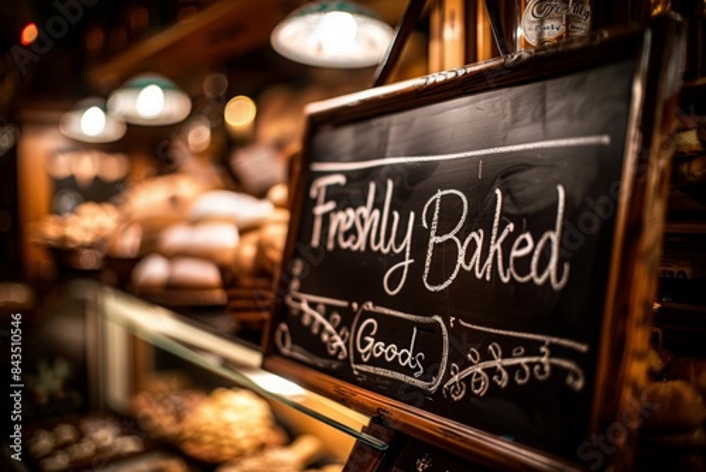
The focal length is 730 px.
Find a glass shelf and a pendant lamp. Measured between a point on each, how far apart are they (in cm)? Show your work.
Glass shelf: pixel (225, 359), depth ≈ 144.2 cm
Pendant lamp: pixel (150, 101), depth ≈ 248.0 cm
Difference across the image ≈ 82.7 cm
Depth difference = 248.0 - 144.2 = 103.8 cm
Total distance = √(difference across the image² + depth difference²) = √(82.7² + 103.8²) = 132.7 cm
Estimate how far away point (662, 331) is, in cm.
106.7
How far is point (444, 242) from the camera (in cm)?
98.8
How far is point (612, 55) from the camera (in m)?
0.88
